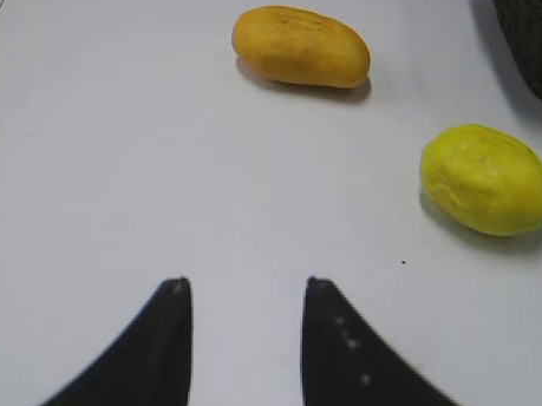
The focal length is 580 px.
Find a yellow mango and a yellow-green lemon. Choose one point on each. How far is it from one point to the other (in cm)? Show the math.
Yellow mango: pixel (301, 47), depth ~ 41.6 cm
Yellow-green lemon: pixel (489, 179), depth ~ 32.5 cm
Gap in the image plane ~ 13.1 cm
Depth gap = 41.6 - 32.5 = 9.1 cm
Straight-line distance = sqrt(gap in the image plane**2 + depth gap**2) = sqrt(13.1**2 + 9.1**2) = 16.0 cm
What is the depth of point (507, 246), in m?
0.35
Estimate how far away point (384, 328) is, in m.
0.33
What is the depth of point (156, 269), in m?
0.36
